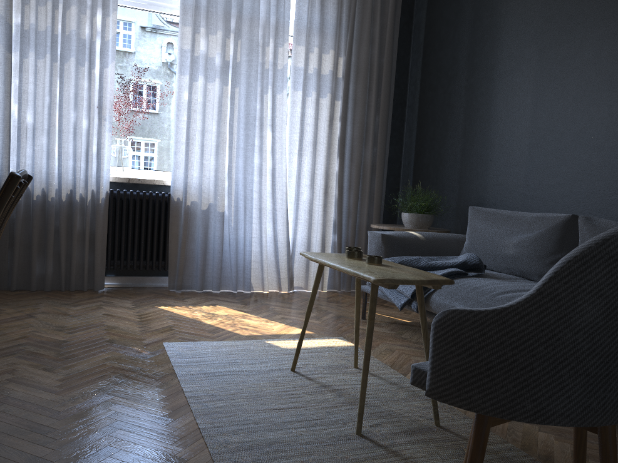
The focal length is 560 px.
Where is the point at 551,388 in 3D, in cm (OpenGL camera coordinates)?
(50, -33, -115)

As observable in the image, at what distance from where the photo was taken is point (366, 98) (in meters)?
4.63

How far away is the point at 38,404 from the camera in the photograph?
1.95 meters

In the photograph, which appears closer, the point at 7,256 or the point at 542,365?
the point at 542,365

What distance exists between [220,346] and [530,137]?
2.36 metres

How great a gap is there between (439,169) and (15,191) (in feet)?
11.8

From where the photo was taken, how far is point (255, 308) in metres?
3.80

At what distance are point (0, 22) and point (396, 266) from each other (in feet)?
10.6

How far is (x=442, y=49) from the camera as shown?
4542mm

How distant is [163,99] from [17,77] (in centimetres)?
108

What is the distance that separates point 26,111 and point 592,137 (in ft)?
11.7

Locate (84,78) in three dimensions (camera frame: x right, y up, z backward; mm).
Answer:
(-1557, 1060, -3849)

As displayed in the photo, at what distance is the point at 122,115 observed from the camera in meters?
4.09

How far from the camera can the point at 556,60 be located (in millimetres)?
3420

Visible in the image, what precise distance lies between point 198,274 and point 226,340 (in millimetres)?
1382

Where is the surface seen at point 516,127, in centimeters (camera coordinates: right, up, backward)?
(138, 69, -372)

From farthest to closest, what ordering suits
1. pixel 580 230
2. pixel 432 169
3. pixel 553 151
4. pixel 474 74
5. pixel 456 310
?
1. pixel 432 169
2. pixel 474 74
3. pixel 553 151
4. pixel 580 230
5. pixel 456 310

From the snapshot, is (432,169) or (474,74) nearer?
(474,74)

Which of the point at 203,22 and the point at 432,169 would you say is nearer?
the point at 203,22

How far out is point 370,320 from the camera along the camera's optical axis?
1.93 meters

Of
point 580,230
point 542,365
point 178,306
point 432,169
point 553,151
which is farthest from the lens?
point 432,169

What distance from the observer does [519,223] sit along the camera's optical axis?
3176 mm

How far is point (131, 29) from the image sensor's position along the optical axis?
4.34 m
